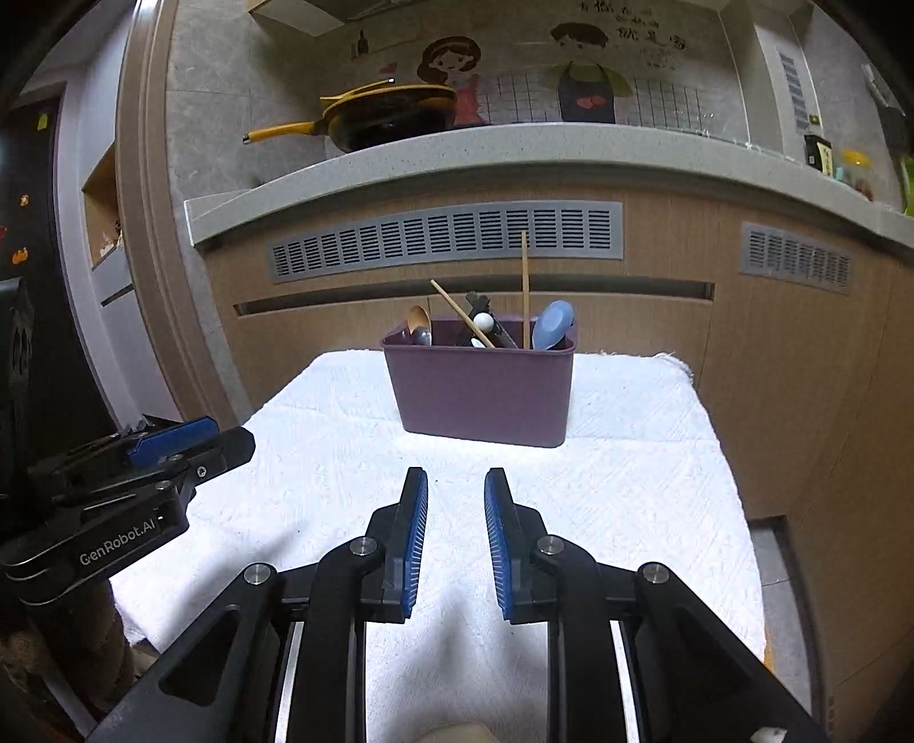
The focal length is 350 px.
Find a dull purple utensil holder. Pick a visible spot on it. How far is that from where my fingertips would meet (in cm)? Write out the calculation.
Where the fingertips would meet: pixel (457, 484), depth ~ 12.9 cm
Dull purple utensil holder: pixel (500, 395), depth ~ 32.6 cm
Ahead = object depth - fingertip depth = 32.6 - 12.9 = 19.7 cm
Right of the fingertips ~ 4.1 cm
Down from the fingertips ~ -2.9 cm
Total distance = sqrt(ahead**2 + right**2 + down**2) = sqrt(19.7**2 + 4.1**2 + (-2.9)**2) = 20.3 cm
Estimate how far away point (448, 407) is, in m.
0.353
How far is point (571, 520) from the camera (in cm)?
26.0
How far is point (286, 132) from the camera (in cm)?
58.4
